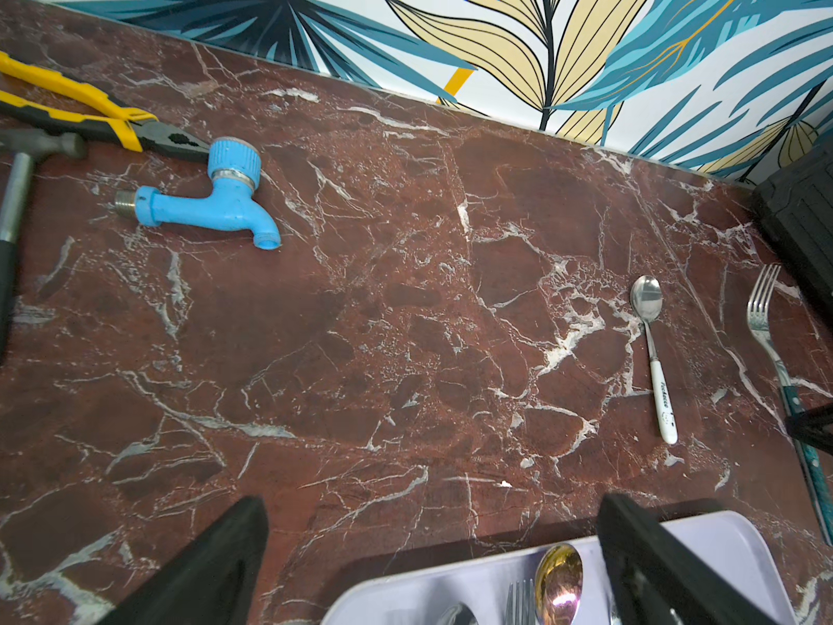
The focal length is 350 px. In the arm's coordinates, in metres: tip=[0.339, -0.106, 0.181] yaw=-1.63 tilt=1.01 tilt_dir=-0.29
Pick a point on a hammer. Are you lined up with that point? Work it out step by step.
Hammer: at (45, 146)
Going straight down, the gripper lands at: (348, 514)
Error right in the picture ≈ -0.247 m
Error up in the picture ≈ 0.224 m
Picture right, in the arm's axes = (cos(yaw), sin(yaw)) = (cos(-1.63), sin(-1.63)) = (-0.059, -0.998)
Picture up, in the arm's axes = (-sin(yaw), cos(yaw)) = (0.998, -0.059)
Move = error right · picture right + error up · picture up = -0.247 · (-0.059, -0.998) + 0.224 · (0.998, -0.059) = (0.238, 0.233) m
Target = tip + move = (0.339, -0.106) + (0.238, 0.233) = (0.577, 0.127) m
Length of the move = √(0.238² + 0.233²) = 0.333 m
Lined up (within 0.02 m)? 0.333 ≥ 0.02, so no
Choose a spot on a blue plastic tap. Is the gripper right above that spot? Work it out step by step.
Blue plastic tap: at (229, 211)
Going straight down, the gripper lands at: (348, 514)
Error right in the picture ≈ -0.115 m
Error up in the picture ≈ 0.193 m
Picture right, in the arm's axes = (cos(yaw), sin(yaw)) = (cos(-1.63), sin(-1.63)) = (-0.059, -0.998)
Picture up, in the arm's axes = (-sin(yaw), cos(yaw)) = (0.998, -0.059)
Move = error right · picture right + error up · picture up = -0.115 · (-0.059, -0.998) + 0.193 · (0.998, -0.059) = (0.199, 0.103) m
Target = tip + move = (0.339, -0.106) + (0.199, 0.103) = (0.538, -0.003) m
Length of the move = √(0.199² + 0.103²) = 0.224 m
Lined up (within 0.02 m)? 0.224 ≥ 0.02, so no
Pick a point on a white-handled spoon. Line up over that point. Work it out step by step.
White-handled spoon: at (646, 291)
Going straight down, the gripper lands at: (348, 514)
Error right in the picture ≈ 0.317 m
Error up in the picture ≈ 0.211 m
Picture right, in the arm's axes = (cos(yaw), sin(yaw)) = (cos(-1.63), sin(-1.63)) = (-0.059, -0.998)
Picture up, in the arm's axes = (-sin(yaw), cos(yaw)) = (0.998, -0.059)
Move = error right · picture right + error up · picture up = 0.317 · (-0.059, -0.998) + 0.211 · (0.998, -0.059) = (0.192, -0.329) m
Target = tip + move = (0.339, -0.106) + (0.192, -0.329) = (0.531, -0.435) m
Length of the move = √(0.192² + (-0.329)²) = 0.381 m
Lined up before moving (within 0.02 m)? 0.381 ≥ 0.02, so no
